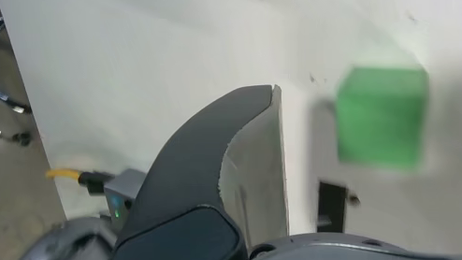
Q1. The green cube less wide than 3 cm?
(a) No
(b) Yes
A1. a

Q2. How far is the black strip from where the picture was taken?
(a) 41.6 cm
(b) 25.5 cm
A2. b

